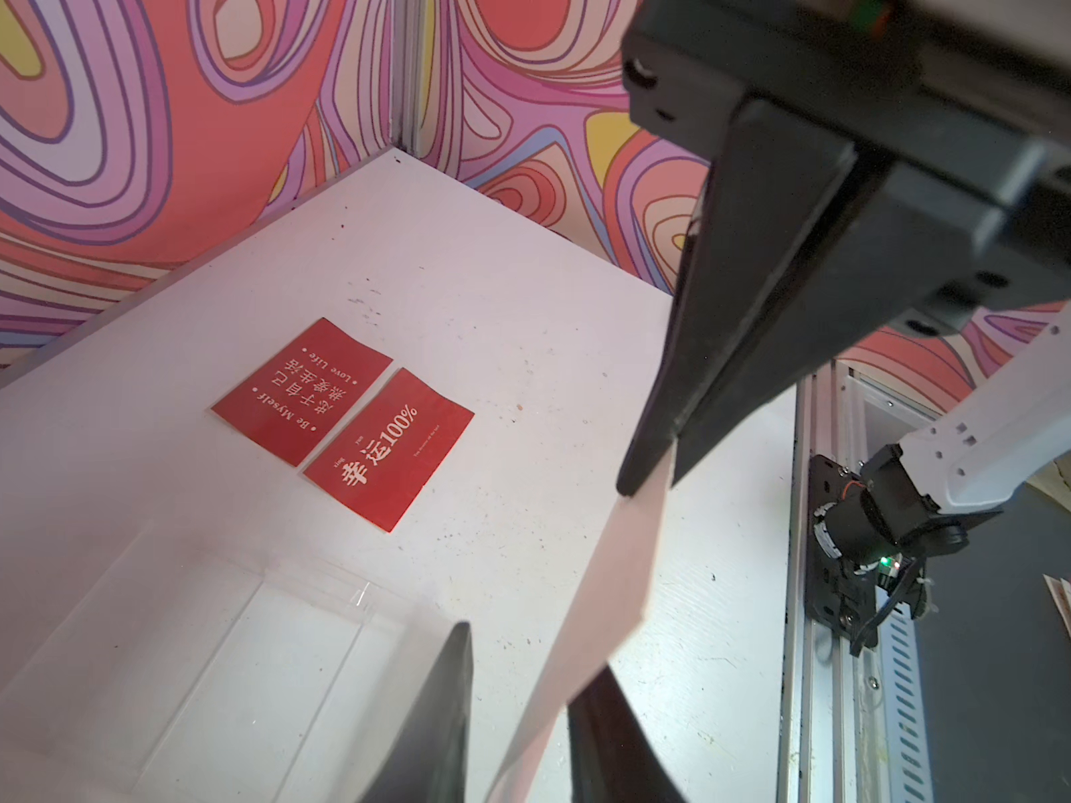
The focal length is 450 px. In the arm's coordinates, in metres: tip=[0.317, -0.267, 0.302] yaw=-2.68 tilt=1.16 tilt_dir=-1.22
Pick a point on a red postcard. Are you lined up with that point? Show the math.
Red postcard: pixel (287, 405)
Going straight down, the gripper lands at: (422, 742)
Error right in the image ≈ -0.162 m
Error up in the image ≈ 0.246 m
Image right, in the arm's axes = (cos(yaw), sin(yaw)) = (cos(-2.68), sin(-2.68)) = (-0.895, -0.445)
Image up, in the arm's axes = (-sin(yaw), cos(yaw)) = (0.445, -0.895)
Move = error right × image right + error up × image up = -0.162 × (-0.895, -0.445) + 0.246 × (0.445, -0.895) = (0.254, -0.148) m
Goal = tip + move = (0.317, -0.267) + (0.254, -0.148) = (0.571, -0.415) m
Length of the move = √(0.254² + (-0.148)²) = 0.294 m
Lined up (within 0.02 m)? 0.294 ≥ 0.02, so no
